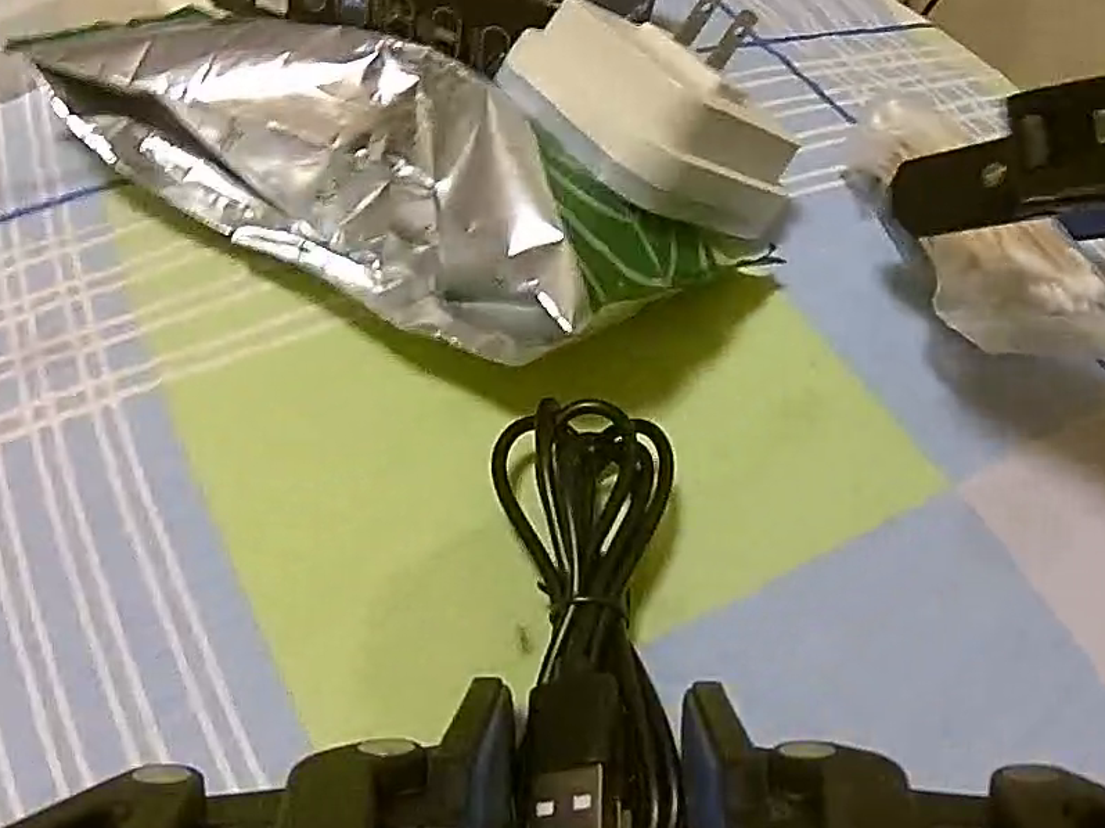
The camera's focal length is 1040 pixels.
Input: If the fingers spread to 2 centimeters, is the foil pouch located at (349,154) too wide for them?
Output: yes
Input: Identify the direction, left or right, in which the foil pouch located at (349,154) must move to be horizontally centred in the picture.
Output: right
